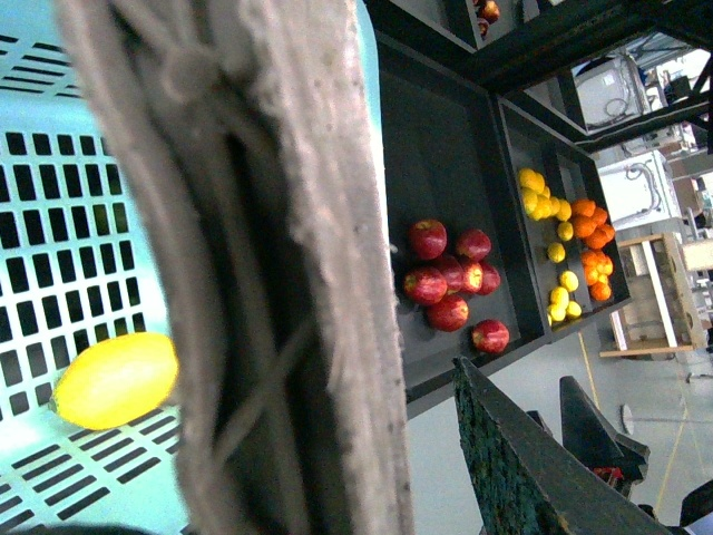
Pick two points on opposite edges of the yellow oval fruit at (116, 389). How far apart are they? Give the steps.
Physical size ≈ 5.9 cm
Edge pixels: (101, 341), (127, 424)
Apparent size = sqrt((127 - 101)^2 + (424 - 341)^2) = 87 px
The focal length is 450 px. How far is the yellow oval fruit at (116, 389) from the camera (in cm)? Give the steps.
Depth = focal length * physical size / apparent size = 450 * 5.9 / 87 = 30.5 cm
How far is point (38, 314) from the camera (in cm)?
28.2
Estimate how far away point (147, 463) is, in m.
0.27
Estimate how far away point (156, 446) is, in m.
0.28
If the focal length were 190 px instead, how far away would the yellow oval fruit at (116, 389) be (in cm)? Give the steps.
Depth = focal length * physical size / apparent size = 190 * 5.9 / 87 = 12.9 cm
